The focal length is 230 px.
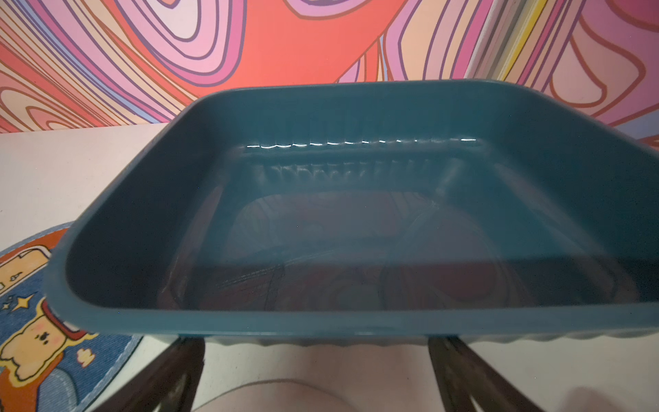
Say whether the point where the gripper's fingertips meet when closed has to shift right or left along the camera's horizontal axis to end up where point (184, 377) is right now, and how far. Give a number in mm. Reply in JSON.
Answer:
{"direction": "left", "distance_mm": 48}

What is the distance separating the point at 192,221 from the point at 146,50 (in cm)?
29.3

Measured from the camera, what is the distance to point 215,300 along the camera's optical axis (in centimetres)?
16.9

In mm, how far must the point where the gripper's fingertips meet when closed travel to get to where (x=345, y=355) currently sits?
66

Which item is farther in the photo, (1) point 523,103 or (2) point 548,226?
(1) point 523,103

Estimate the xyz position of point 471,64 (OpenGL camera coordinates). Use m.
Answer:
(0.251, 0.215, -0.378)

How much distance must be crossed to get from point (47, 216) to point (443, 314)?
1.165ft

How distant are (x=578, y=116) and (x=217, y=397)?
32.8 cm

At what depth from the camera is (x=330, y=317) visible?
89 mm

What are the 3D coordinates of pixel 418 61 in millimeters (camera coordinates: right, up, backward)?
(162, 217, -374)

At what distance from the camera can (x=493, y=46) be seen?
34.9 centimetres

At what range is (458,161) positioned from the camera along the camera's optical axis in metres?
0.267

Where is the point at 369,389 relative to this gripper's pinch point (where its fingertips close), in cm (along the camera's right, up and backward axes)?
(2.9, -5.0, -4.0)

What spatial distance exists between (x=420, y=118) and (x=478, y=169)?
85 millimetres

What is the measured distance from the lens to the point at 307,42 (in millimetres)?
347

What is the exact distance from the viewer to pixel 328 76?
1.244 ft

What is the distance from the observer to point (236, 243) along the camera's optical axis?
0.658 ft

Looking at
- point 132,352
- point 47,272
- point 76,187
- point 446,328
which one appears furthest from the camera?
point 76,187

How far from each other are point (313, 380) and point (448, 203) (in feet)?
0.604

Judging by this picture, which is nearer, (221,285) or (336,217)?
(221,285)

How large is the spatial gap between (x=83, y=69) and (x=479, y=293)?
1.840 ft

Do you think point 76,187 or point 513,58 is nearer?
point 76,187

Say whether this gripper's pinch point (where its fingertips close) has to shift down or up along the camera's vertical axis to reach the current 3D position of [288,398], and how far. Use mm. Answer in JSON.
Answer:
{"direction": "down", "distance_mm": 53}

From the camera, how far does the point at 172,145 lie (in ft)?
0.645

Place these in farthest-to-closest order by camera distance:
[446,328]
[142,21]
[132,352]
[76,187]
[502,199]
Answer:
[142,21] > [76,187] > [502,199] > [132,352] > [446,328]

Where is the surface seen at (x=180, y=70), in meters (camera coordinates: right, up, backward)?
(-0.214, 0.194, -0.358)

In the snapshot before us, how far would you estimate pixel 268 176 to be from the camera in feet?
0.850
